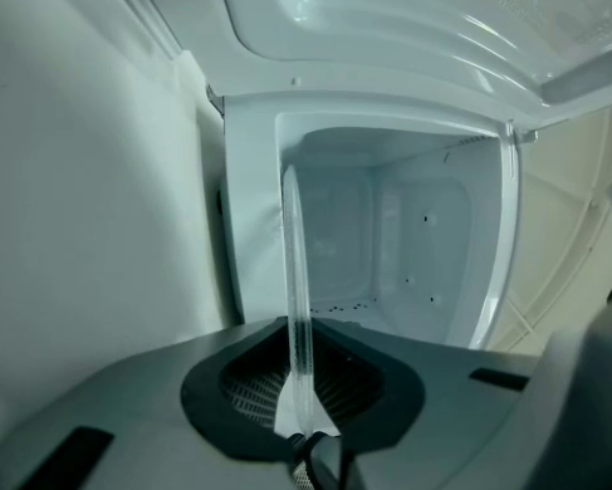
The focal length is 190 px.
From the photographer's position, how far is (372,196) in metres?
0.35

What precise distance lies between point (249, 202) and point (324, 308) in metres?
0.32

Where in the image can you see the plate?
[298,275]

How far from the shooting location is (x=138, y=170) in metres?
0.06

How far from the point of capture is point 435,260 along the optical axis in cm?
22.8

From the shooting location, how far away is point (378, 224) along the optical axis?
35.0 cm

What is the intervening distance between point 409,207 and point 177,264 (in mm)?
301

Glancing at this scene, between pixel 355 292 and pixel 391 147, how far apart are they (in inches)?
11.39

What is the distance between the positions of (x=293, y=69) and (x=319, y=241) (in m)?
0.32

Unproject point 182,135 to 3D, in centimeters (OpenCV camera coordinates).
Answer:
(-6.7, -5.8, 8.0)

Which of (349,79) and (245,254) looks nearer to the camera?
(349,79)

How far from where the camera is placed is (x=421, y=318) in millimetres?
253

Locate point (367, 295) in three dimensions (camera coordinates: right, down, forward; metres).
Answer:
(0.130, 0.109, 0.391)

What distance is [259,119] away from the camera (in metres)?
0.09

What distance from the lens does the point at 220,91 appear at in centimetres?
6.6

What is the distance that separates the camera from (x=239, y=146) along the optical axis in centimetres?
8.8

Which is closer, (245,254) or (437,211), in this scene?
(245,254)

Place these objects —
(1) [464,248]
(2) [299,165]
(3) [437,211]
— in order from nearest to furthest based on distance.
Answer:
(1) [464,248]
(3) [437,211]
(2) [299,165]
